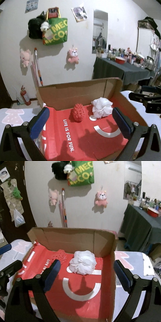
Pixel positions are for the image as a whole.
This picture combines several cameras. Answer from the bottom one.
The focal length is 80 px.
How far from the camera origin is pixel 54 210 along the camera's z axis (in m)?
1.261

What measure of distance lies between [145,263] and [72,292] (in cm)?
34.0

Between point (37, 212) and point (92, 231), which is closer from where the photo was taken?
point (92, 231)

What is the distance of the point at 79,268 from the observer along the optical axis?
0.807ft

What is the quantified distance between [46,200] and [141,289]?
1500mm

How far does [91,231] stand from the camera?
9.62 inches

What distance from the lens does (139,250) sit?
1.943 ft

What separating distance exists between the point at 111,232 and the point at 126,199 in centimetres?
106.0

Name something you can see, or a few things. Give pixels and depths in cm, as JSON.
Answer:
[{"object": "ball", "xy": [60, 257], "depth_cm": 28.3}, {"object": "pouf", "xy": [82, 263], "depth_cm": 24.6}, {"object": "box", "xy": [74, 238], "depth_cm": 28.0}]

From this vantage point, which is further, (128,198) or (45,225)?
(45,225)

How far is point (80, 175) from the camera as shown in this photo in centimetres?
64.9

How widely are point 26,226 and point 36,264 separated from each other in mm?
1383

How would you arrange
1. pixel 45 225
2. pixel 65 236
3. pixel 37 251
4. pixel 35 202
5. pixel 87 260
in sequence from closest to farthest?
pixel 87 260 → pixel 65 236 → pixel 37 251 → pixel 35 202 → pixel 45 225

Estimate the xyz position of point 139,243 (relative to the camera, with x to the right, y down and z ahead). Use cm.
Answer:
(60.7, 2.2, 62.1)

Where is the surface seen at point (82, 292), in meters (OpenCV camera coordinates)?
(0.004, 0.174, 0.216)

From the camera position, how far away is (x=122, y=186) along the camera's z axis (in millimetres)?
749

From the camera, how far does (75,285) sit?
0.784ft

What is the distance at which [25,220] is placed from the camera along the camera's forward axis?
1.205 m
